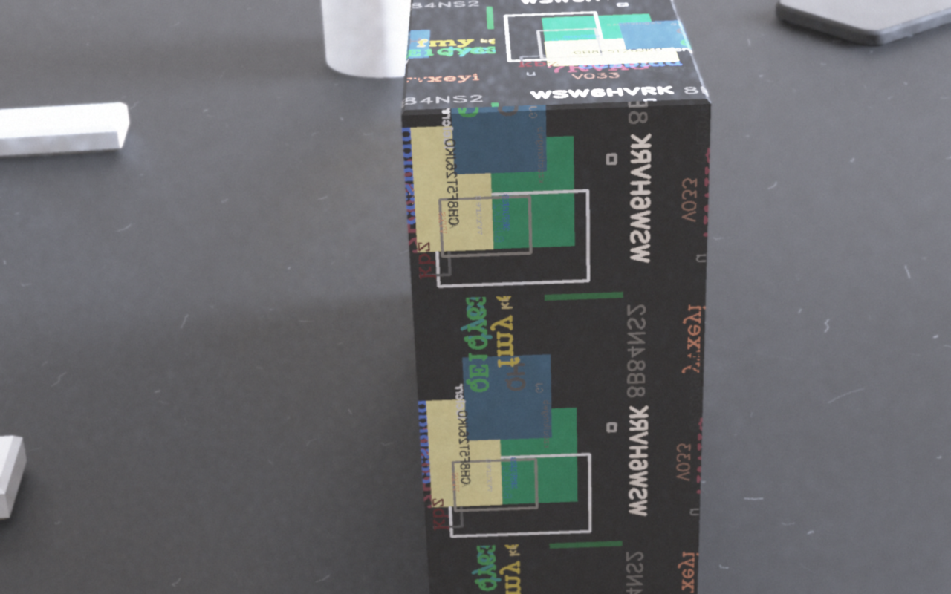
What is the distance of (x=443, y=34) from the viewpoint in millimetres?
376

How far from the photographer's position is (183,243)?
0.650m

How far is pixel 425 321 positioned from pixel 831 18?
53.2 cm

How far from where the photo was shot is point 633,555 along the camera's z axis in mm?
383

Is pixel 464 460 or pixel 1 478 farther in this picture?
pixel 1 478

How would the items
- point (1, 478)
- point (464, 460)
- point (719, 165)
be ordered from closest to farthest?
point (464, 460) → point (1, 478) → point (719, 165)

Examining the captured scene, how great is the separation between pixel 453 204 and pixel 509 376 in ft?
0.136

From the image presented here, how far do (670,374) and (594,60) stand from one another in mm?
68

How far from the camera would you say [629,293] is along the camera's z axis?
13.90 inches

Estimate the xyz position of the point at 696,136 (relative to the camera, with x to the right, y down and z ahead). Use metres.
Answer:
(0.043, -0.032, 0.337)

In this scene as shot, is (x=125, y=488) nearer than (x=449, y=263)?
No

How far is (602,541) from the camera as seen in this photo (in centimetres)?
38.1

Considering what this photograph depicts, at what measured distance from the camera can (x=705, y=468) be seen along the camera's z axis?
19.64 inches

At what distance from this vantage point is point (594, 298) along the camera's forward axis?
35.3cm

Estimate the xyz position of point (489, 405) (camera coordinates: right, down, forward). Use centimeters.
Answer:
(0.3, 2.3, 36.5)

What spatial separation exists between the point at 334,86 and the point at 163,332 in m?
0.242

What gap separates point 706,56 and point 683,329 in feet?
1.572

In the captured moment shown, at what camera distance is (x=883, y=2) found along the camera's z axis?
853 millimetres

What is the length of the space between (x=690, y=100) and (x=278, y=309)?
0.947ft

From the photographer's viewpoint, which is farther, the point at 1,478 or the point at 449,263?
the point at 1,478

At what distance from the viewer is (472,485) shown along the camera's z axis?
0.374m

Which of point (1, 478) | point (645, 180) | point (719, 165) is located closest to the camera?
point (645, 180)

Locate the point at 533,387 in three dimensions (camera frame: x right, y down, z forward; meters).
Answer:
(0.012, 0.019, 0.363)
